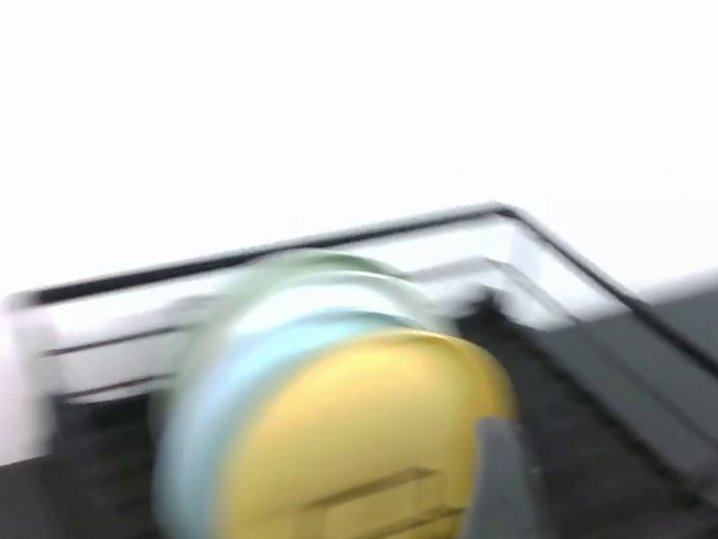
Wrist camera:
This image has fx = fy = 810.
deeper object, the spot at (x=343, y=336) vs the rack near (x=589, y=274)	the rack near (x=589, y=274)
camera range to the spot at (x=114, y=209)	585 mm
real distance the spot at (x=127, y=256) to the rack near (x=589, y=274)	392 mm
the spot at (x=295, y=172) vs the spot at (x=26, y=196) nearer	the spot at (x=26, y=196)
the spot at (x=26, y=196) to the spot at (x=295, y=172) dist	198 mm
depth of the spot at (x=473, y=360)	494 mm
the spot at (x=127, y=256) depth value	607 mm
viewer distance to the spot at (x=526, y=90)	720 mm
